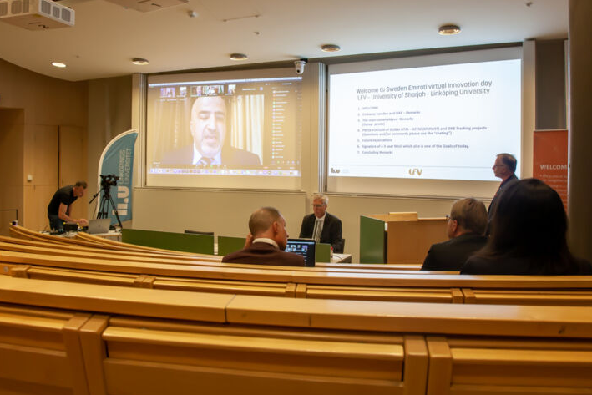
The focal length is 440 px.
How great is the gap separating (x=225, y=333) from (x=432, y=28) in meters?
5.38

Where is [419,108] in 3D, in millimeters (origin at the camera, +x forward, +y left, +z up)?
(6216, -1757, 1258)

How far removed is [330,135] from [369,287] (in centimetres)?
600

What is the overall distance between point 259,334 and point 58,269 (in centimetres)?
87

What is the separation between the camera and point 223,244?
3669 millimetres

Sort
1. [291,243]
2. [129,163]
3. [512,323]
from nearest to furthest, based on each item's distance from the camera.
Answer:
[512,323]
[291,243]
[129,163]

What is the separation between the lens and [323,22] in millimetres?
5165

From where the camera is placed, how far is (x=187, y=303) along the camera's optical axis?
76 centimetres

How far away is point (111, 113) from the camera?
890 centimetres

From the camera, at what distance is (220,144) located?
7585 millimetres

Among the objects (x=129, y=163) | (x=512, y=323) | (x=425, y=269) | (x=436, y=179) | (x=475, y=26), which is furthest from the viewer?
(x=129, y=163)

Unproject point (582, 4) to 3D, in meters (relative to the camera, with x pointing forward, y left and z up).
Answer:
(2.34, -1.54, 1.04)

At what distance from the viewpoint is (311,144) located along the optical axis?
6949 millimetres

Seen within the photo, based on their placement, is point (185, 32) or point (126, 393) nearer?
point (126, 393)

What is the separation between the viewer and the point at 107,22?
5.30 metres

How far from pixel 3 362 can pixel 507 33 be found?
19.7ft

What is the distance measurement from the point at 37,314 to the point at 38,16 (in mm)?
3882

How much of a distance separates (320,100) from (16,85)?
602cm

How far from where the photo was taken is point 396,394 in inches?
26.2

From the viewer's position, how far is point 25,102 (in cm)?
858

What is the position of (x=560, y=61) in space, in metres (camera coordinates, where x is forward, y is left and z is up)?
(5.63, -3.42, 1.76)

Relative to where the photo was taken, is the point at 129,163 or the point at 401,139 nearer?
the point at 401,139

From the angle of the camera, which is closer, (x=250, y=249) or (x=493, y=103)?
(x=250, y=249)
